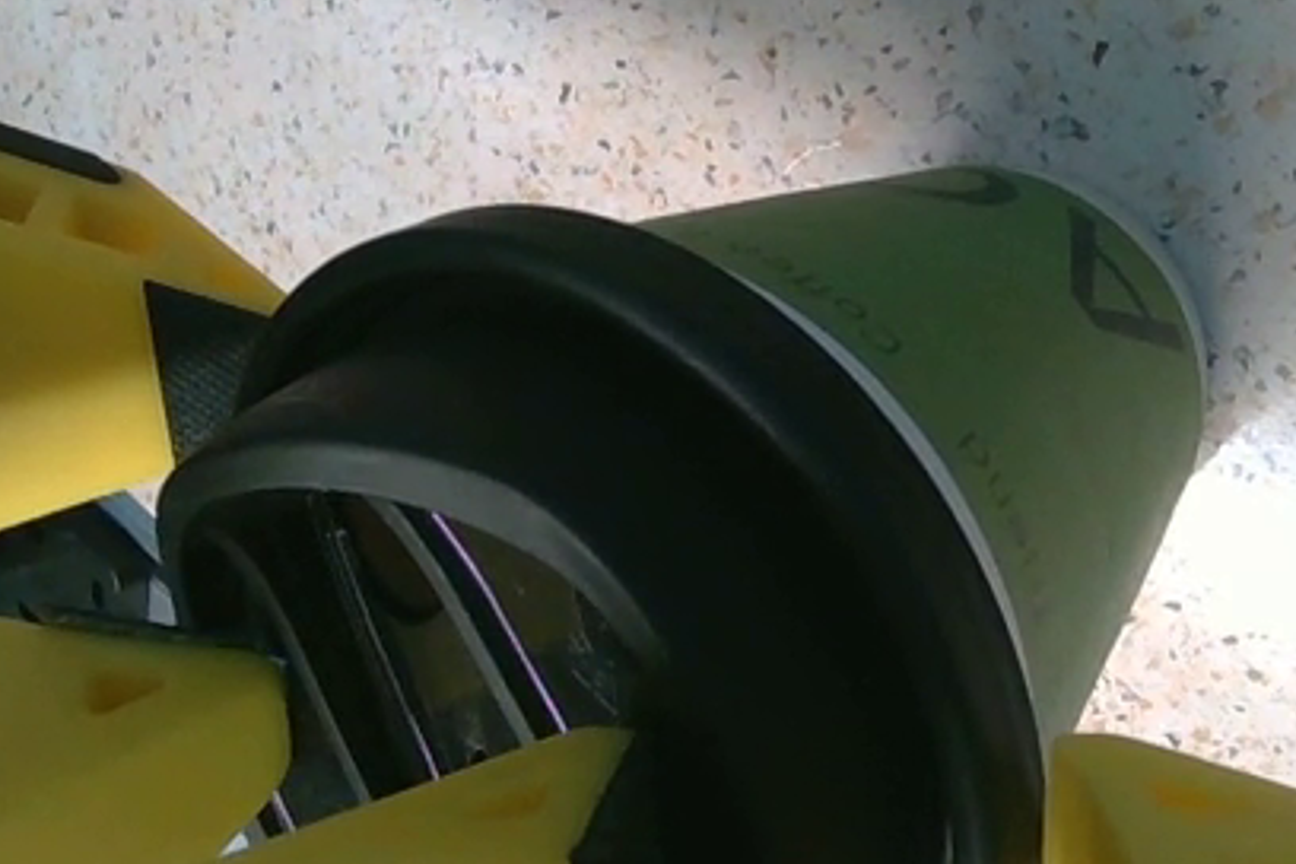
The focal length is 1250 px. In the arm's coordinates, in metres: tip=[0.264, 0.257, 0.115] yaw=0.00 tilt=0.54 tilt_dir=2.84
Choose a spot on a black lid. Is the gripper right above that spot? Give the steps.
Black lid: at (547, 379)
Going straight down, the gripper lands at: (849, 792)
Error right in the picture ≈ -0.023 m
Error up in the picture ≈ 0.030 m
Picture right, in the arm's axes = (cos(yaw), sin(yaw)) = (cos(0.00), sin(0.00)) = (1.000, 0.000)
Picture up, in the arm's axes = (-sin(yaw), cos(yaw)) = (0.000, 1.000)
Move = error right * picture right + error up * picture up = -0.023 * (1.000, 0.000) + 0.030 * (0.000, 1.000) = (-0.023, 0.030) m
Goal = tip + move = (0.264, 0.257) + (-0.023, 0.030) = (0.241, 0.287) m
Distance to move = sqrt((-0.023)^2 + 0.030^2) = 0.038 m
Lined up (within 0.02 m)? 0.038 >= 0.02, so no
